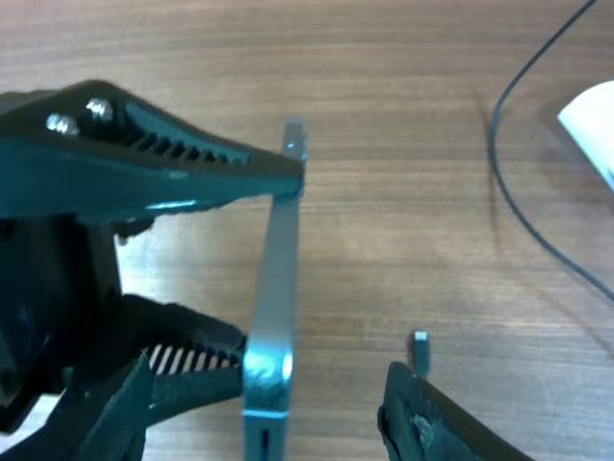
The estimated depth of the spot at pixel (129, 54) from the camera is 43.3 centimeters.
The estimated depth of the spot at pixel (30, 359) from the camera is 11.9 centimeters.
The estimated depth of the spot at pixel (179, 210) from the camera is 10.8 centimeters.
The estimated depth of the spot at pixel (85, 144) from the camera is 9.4 centimeters.
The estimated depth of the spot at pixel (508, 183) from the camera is 38.5 centimeters.
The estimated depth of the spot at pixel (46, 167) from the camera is 8.9 centimeters.
